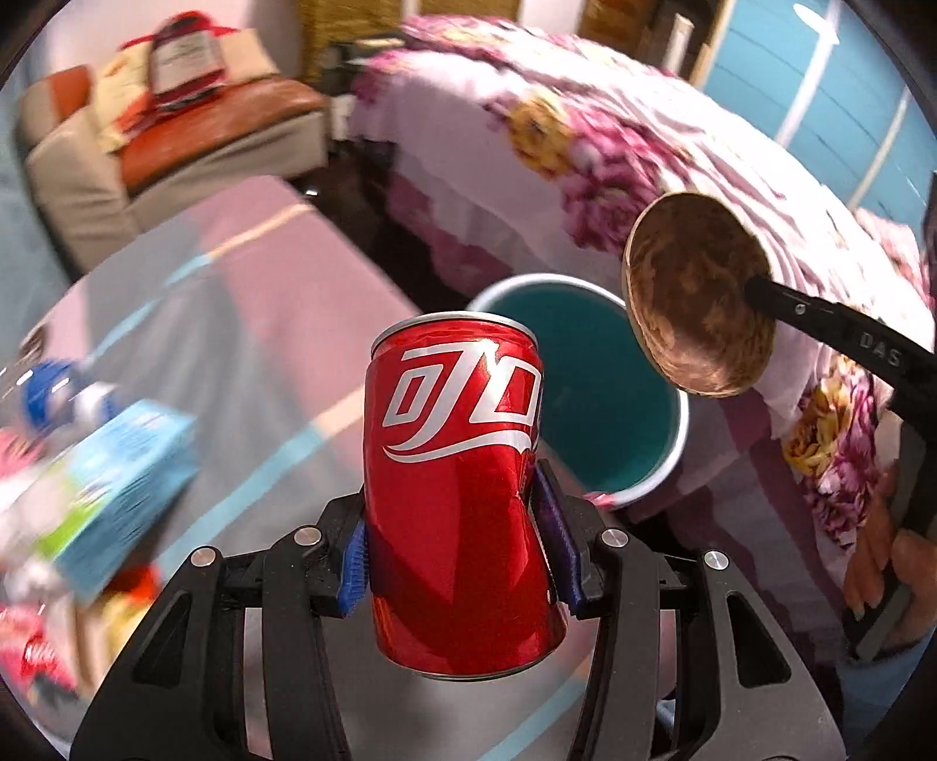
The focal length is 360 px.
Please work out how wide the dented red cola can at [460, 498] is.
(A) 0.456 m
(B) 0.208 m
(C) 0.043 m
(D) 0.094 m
(C)
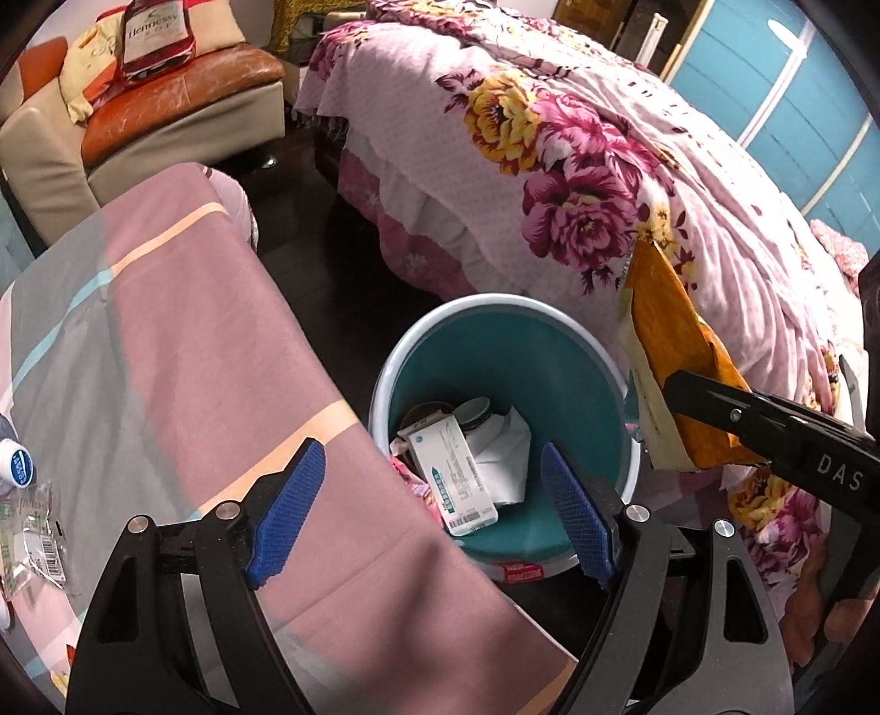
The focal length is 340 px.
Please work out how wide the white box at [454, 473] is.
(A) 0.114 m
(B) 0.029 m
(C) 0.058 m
(C)
